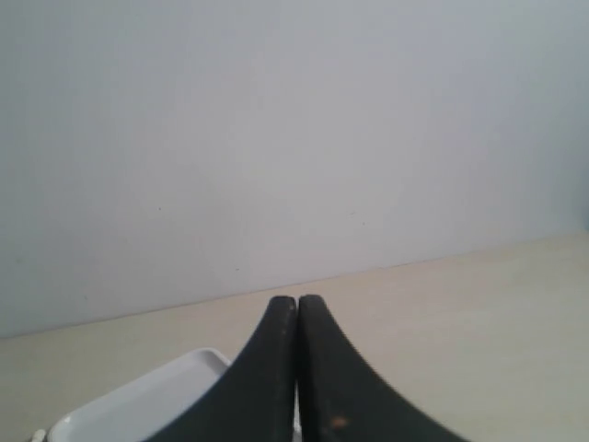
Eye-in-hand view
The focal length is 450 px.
The distance between the lens and point (334, 193) is 67 centimetres.
The tray at (139, 401) lies at roughly 50 centimetres from the camera.
In this image, the depth of point (368, 342) is roughly 53 centimetres.
The distance between the lens and point (436, 354) is 49 centimetres.
Of point (312, 115) and point (492, 429), the one farther from the camera is point (312, 115).
The camera depth at point (441, 389) is 44 centimetres.
The camera sees point (487, 183) at a depth of 67 centimetres.
The estimated distance from the tray at (139, 401) to point (368, 342) is 26 centimetres.
